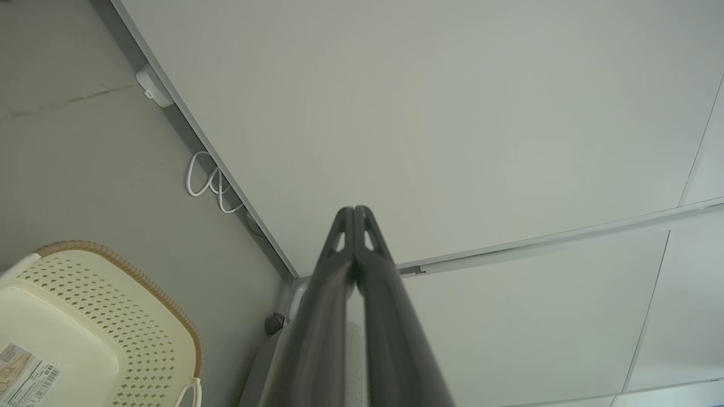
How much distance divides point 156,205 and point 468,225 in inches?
30.34

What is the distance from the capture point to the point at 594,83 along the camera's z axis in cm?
56.8

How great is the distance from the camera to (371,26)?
53.9 centimetres

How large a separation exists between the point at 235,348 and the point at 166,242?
1.038 ft

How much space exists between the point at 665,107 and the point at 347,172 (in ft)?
2.42

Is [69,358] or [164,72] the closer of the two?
[69,358]

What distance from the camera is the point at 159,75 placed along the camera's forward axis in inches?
23.82

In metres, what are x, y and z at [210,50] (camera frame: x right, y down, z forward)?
(-0.321, -0.306, 0.574)

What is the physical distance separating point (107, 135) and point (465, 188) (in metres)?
0.80

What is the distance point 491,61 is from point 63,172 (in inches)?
31.73

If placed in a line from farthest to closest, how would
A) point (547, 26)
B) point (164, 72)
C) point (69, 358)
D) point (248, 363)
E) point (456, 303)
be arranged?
point (456, 303), point (248, 363), point (164, 72), point (547, 26), point (69, 358)

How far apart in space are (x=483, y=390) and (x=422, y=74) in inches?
56.17

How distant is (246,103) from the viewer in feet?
2.06

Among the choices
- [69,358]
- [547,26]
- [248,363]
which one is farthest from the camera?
[248,363]

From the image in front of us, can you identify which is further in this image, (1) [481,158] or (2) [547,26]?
(1) [481,158]

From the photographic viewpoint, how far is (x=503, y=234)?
2.587 feet

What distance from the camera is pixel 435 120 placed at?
24.76 inches

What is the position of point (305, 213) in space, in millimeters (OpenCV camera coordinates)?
(-162, 56, 785)

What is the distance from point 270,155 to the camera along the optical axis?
0.69m

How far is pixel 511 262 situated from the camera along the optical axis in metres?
0.84

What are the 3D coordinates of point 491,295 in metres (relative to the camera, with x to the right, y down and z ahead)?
(0.436, 0.344, 0.925)

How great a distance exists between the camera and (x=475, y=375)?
3.915 feet
